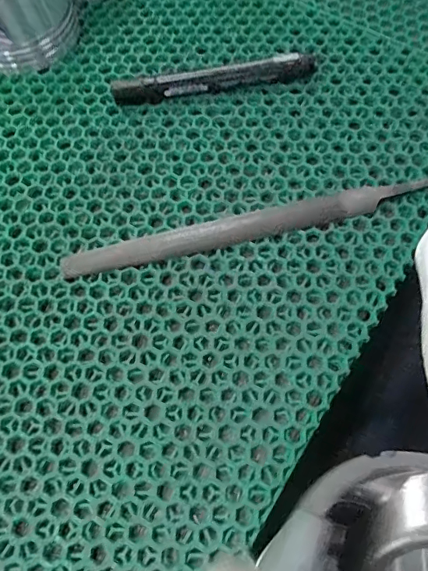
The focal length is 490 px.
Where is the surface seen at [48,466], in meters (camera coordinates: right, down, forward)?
(-0.087, 0.099, 0.268)

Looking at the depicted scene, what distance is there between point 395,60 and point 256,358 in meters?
0.251

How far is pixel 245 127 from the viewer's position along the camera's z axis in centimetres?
35.3

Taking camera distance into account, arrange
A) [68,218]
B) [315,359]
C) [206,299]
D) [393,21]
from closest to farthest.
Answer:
[315,359] < [206,299] < [68,218] < [393,21]

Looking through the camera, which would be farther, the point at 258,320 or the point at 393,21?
the point at 393,21

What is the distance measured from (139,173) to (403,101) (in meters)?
0.192

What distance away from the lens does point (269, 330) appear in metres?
0.285

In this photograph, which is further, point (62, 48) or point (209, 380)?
point (62, 48)

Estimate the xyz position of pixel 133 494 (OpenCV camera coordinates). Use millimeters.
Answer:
(-41, 112, 255)

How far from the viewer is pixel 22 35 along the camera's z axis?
1.296 ft

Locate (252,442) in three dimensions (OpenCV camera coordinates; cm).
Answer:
(2.2, 8.7, 25.7)

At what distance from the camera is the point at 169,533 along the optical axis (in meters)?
0.243

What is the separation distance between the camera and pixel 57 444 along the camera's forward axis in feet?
0.896

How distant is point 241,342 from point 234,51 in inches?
9.24

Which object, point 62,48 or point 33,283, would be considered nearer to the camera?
point 33,283

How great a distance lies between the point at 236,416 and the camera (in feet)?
0.870

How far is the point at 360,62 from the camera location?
1.199 ft

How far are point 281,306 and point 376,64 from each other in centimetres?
20.5

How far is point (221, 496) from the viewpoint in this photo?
247 mm

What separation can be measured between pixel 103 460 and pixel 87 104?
0.253 meters

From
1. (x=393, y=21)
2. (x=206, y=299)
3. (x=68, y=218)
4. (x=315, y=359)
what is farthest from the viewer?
(x=393, y=21)

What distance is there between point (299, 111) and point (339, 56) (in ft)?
0.200

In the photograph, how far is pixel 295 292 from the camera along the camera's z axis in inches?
11.53
